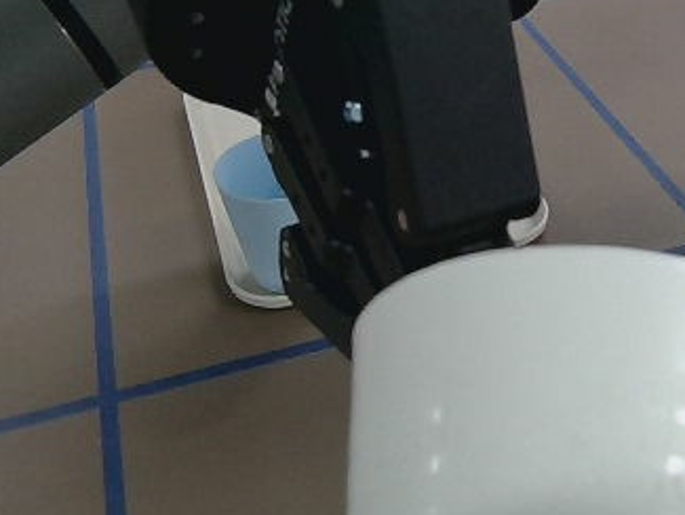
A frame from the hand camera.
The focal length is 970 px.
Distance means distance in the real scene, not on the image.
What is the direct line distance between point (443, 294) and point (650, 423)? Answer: roughly 3.4 centimetres
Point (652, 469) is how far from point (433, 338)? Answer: Roughly 3.4 centimetres in a straight line.
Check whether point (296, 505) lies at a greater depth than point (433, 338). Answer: yes
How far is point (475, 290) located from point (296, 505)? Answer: I get 40.2 centimetres.
